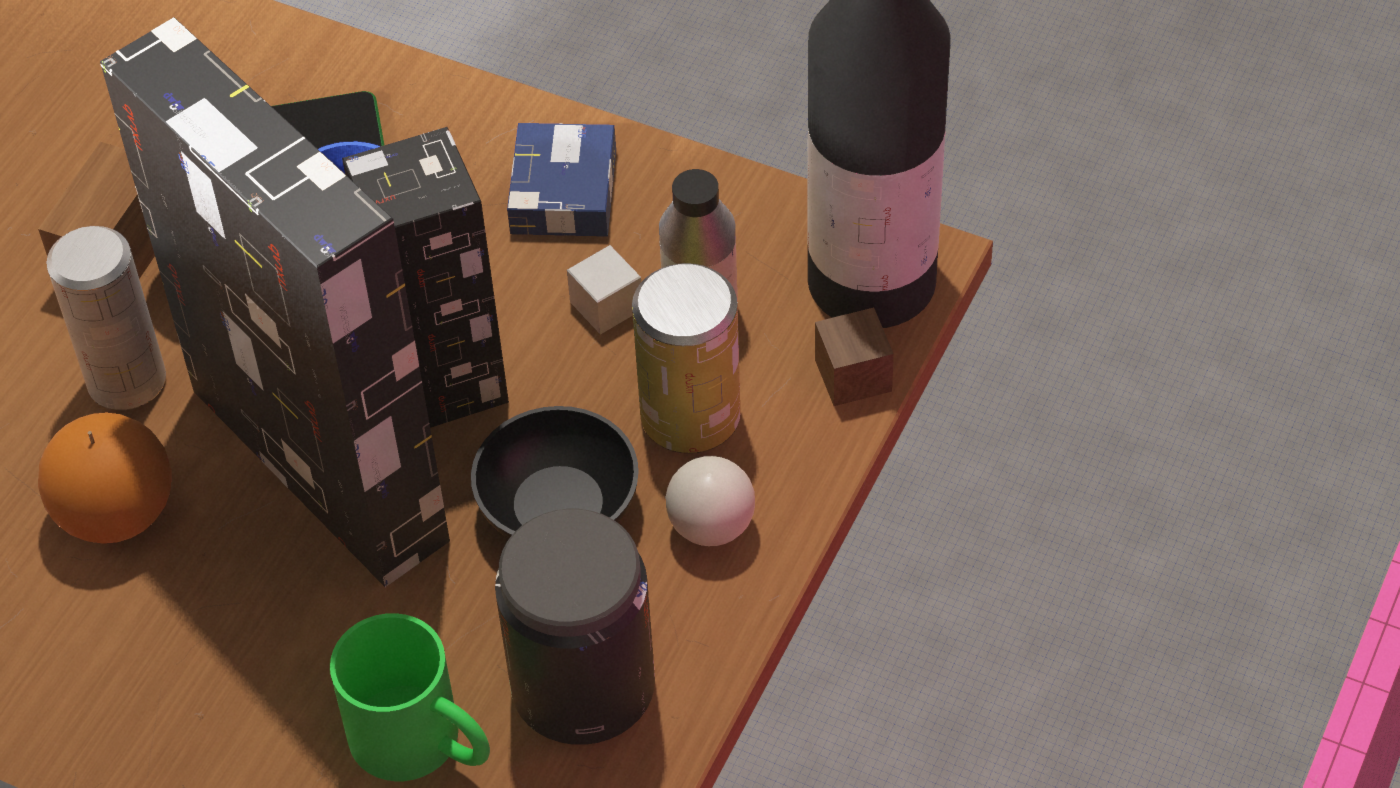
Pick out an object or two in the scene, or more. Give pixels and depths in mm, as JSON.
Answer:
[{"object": "ball", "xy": [710, 501], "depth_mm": 1753}, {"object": "box", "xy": [283, 297], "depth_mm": 1607}]

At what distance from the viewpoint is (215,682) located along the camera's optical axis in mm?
1744

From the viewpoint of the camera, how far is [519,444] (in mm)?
1825

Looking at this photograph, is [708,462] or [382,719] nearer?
[382,719]

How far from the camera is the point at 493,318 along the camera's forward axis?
179.5 centimetres

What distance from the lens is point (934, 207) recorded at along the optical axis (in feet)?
6.008

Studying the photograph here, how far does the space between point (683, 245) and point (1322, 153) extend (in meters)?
1.528

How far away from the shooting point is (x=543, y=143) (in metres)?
1.971

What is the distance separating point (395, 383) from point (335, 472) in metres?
0.102

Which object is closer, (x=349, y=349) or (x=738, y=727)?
(x=349, y=349)

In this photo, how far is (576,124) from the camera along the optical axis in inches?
78.00

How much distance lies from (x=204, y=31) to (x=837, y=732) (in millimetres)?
1011

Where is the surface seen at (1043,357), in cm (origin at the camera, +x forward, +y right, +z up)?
(300.1, 36.6, 3.9)

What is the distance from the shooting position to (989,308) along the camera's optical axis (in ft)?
9.986

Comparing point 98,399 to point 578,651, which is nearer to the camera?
point 578,651

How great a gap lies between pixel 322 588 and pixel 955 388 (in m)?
1.306

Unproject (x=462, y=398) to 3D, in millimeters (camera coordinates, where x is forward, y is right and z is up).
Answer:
(1846, -156, -3)

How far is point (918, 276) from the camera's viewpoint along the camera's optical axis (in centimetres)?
187.0
